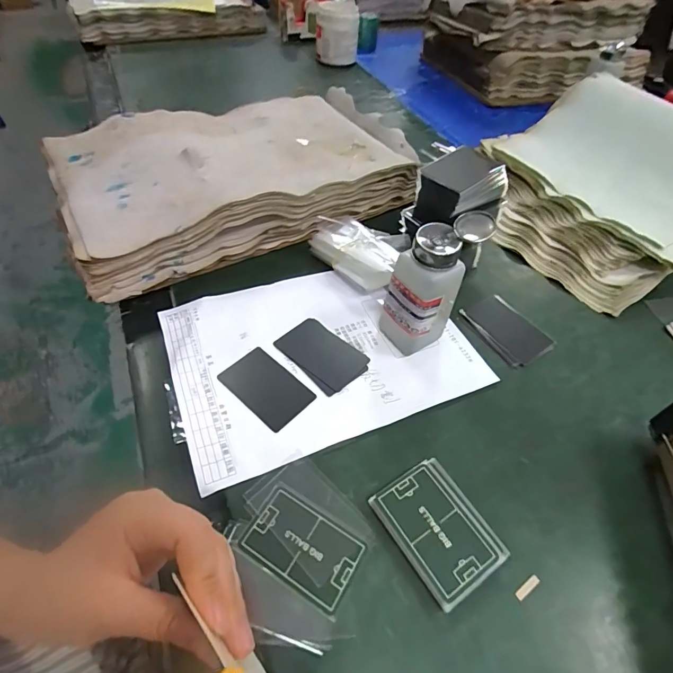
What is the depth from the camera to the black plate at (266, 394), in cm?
39.0
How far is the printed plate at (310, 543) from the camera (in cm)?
30.5
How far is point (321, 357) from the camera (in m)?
0.422
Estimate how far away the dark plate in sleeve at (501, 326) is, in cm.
46.5
